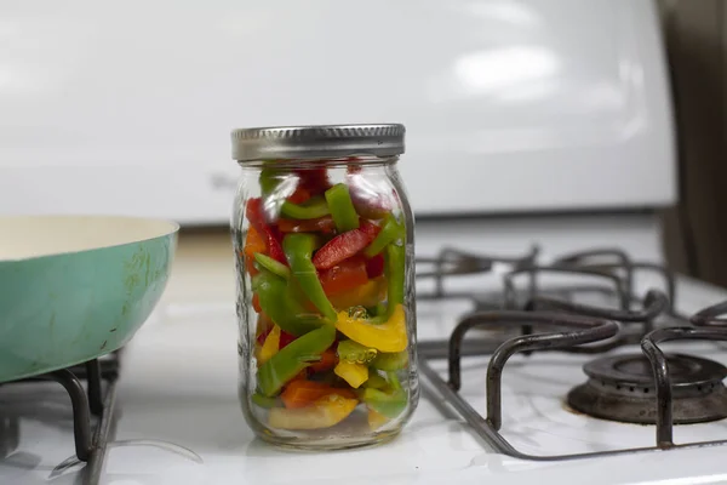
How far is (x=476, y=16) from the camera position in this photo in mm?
946

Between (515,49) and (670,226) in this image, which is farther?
(670,226)

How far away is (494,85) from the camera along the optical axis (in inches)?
36.8

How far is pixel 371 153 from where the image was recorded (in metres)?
0.46

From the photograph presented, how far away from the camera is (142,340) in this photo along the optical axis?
2.48 feet

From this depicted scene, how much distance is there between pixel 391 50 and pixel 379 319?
512 mm

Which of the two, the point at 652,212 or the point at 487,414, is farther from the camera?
the point at 652,212

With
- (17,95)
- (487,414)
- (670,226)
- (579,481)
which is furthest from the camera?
(670,226)

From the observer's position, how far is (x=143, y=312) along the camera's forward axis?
48 centimetres

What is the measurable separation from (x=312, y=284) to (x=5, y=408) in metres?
0.25

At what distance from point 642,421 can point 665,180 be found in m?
0.51

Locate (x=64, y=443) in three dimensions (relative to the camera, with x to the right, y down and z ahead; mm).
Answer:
(-176, 118, 497)

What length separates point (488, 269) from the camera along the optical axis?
0.83 metres

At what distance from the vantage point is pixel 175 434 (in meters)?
0.50

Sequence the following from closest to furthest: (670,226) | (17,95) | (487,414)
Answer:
(487,414)
(17,95)
(670,226)

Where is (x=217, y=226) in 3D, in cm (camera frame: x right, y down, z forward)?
(-16, -2, 91)

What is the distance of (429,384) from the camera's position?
1.97 ft

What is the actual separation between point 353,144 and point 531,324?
215 mm

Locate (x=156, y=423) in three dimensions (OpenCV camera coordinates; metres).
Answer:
(-0.13, 0.11, 0.53)

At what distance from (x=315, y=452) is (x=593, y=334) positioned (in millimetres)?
191

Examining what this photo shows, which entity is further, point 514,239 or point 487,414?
point 514,239

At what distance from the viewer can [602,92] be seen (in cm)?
95

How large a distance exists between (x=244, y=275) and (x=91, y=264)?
102 millimetres
